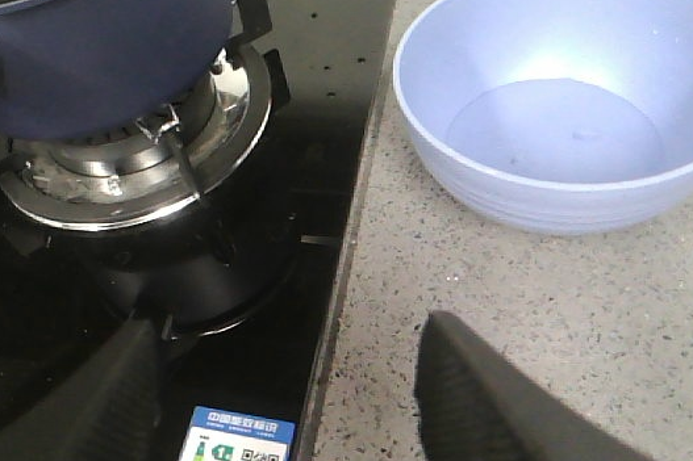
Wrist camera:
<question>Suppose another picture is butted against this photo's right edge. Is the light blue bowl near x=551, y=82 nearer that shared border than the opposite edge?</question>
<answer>yes</answer>
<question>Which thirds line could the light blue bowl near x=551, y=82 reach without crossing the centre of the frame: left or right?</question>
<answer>right</answer>
